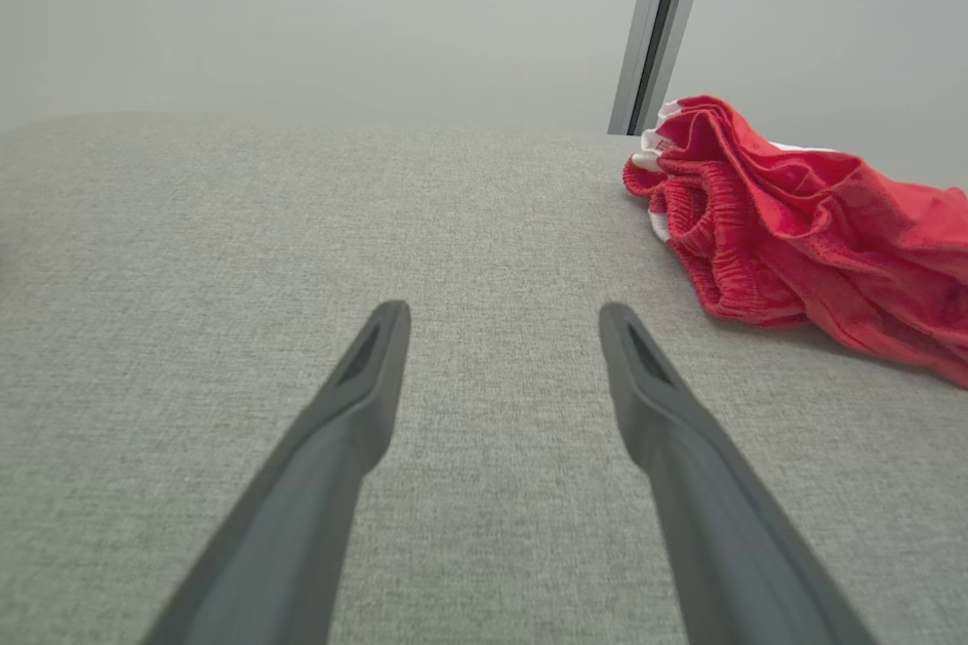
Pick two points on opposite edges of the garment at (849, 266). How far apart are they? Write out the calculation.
Real size ~ 6.4 cm
Endpoints: (825, 332), (884, 177)
Size in the image = sqrt((884 - 825)**2 + (332 - 177)**2) = 166 px
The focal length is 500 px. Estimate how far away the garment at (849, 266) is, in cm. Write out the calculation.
Depth = focal length * real size / size in the image = 500 * 6.4 / 166 = 19.3 cm
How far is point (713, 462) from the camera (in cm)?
6.8
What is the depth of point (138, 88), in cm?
62.3
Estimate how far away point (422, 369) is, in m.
0.185
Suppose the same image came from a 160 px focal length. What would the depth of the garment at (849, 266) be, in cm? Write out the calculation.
Depth = focal length * real size / size in the image = 160 * 6.4 / 166 = 6.2 cm
